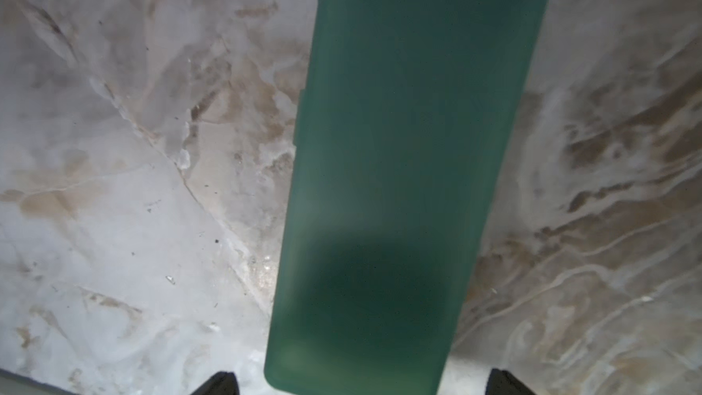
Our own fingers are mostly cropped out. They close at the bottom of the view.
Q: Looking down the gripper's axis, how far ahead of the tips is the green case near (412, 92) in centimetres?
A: 3.2
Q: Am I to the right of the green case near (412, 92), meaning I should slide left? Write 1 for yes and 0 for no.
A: 0
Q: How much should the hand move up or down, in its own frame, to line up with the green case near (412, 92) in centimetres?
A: up by 8.7
